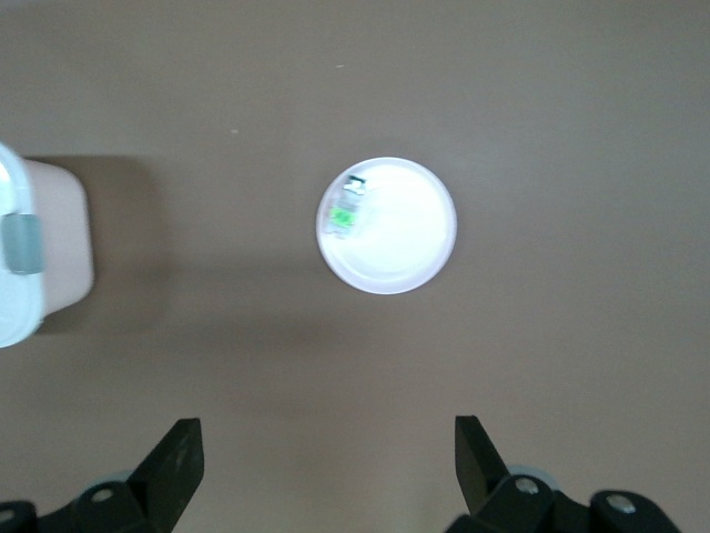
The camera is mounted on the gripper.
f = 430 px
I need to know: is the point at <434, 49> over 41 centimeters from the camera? yes
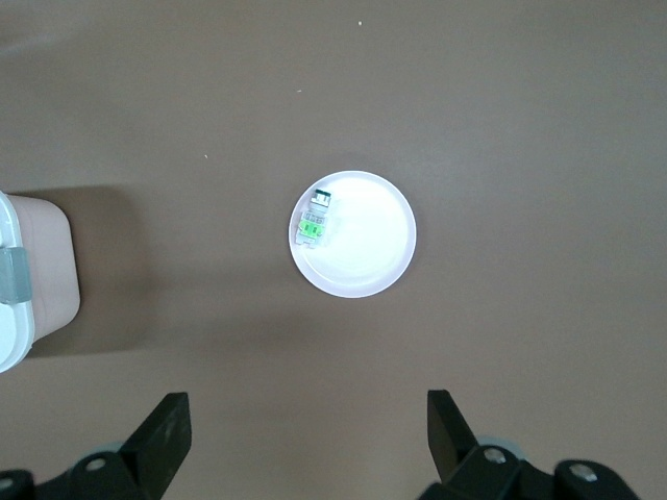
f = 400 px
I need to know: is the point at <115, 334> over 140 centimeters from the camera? no
